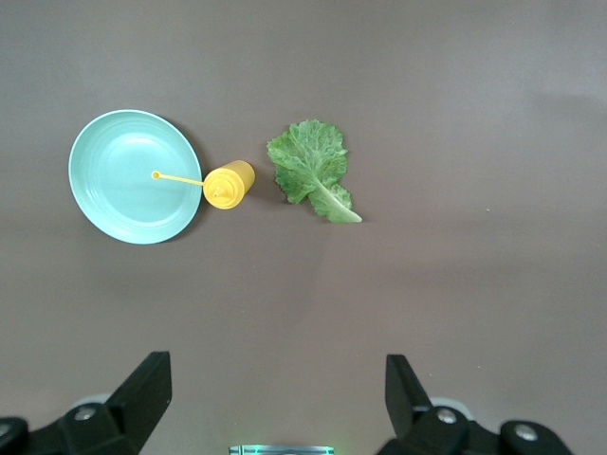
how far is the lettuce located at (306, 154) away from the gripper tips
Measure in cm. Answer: 40.9 centimeters
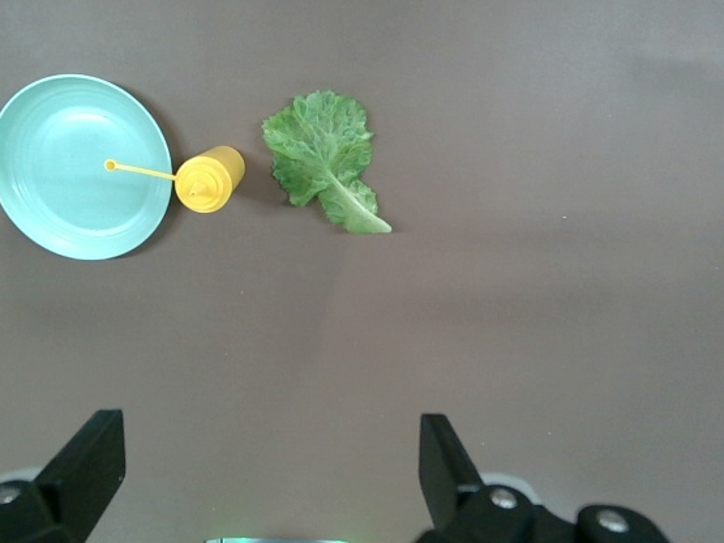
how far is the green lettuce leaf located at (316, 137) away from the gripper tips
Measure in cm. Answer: 40.9 centimeters
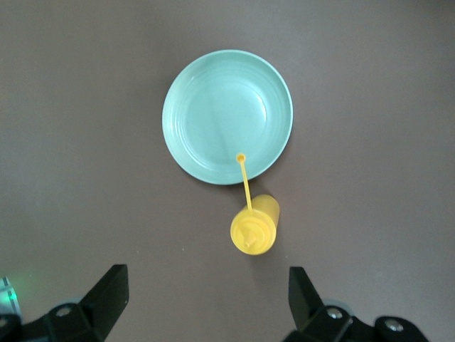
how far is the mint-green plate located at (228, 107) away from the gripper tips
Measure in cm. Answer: 30.8 centimeters
